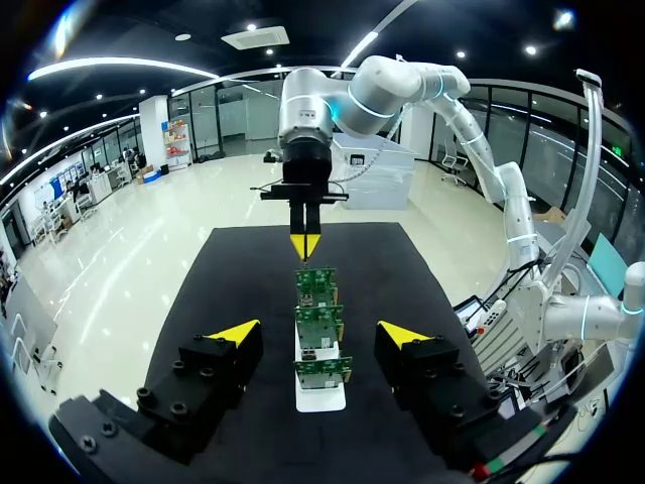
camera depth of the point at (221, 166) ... 4.37m.
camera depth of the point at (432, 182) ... 3.90m.
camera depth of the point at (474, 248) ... 2.00m.
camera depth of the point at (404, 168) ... 2.27m.
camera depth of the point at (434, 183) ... 3.86m.
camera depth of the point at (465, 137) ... 0.50m.
